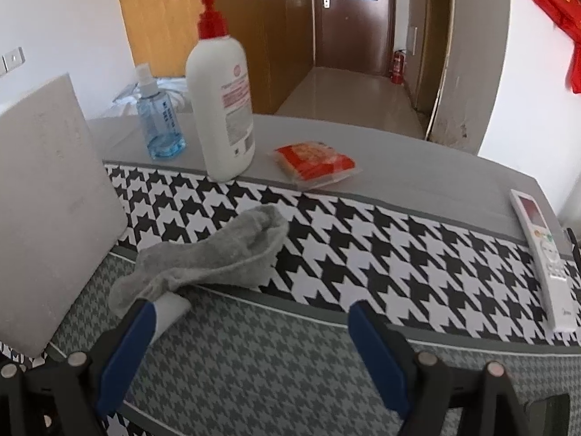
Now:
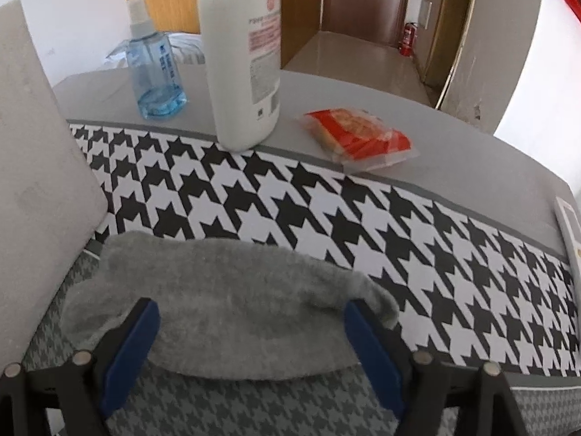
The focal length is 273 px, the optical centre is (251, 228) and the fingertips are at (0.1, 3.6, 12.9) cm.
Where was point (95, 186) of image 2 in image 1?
[120, 207]
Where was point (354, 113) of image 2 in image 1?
[310, 145]
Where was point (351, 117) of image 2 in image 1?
[307, 149]
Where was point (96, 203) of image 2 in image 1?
[119, 220]
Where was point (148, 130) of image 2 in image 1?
[155, 168]
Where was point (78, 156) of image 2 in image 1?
[109, 185]
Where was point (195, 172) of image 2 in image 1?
[191, 198]
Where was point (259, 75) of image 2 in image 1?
[234, 124]
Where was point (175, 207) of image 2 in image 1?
[177, 221]
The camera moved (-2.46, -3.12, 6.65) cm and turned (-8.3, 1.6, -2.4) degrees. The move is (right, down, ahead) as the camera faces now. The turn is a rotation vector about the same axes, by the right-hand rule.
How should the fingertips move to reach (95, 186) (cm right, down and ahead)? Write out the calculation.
In image 1: (120, 207)
Lens distortion: significant, but it mostly cancels in the depth
Corrected for the turn = (120, 207) rotated by (8.3, -1.6, 2.4) degrees = (109, 160)
Shift in y = 160 - 186 = -26 px
Pixels from centre = 160 - 228 = -68 px
Depth = (focal length · move down - pixels from centre · move ahead) / shift = (273 · (-3.12) - (-68) · 6.65) / (-26) = (-851.76 - (-452.2)) / (-26) = -399.56 / (-26) = 15.4 cm
Right of the camera ≈ -10.0 cm
Down from the camera ≈ -2.7 cm
Offset = (right, down, depth) - fingertips = (-10.0, -2.7, 15.4) - (0.1, 3.6, 12.9) = (-10.1, -6.3, 2.5) cm
Is that point where the fingertips would close? no
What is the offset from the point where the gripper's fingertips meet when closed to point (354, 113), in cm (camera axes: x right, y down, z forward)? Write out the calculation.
In image 1: (310, 145)
Lens distortion: too large to triangulate
Depth ≈ 20.0 cm
Right of the camera ≈ 8.6 cm
Down from the camera ≈ -9.5 cm
Offset = (right, down, depth) - fingertips = (8.6, -9.5, 20.0) - (0.1, 3.6, 12.9) = (8.5, -13.1, 7.1) cm
Is that point where the fingertips would close? no
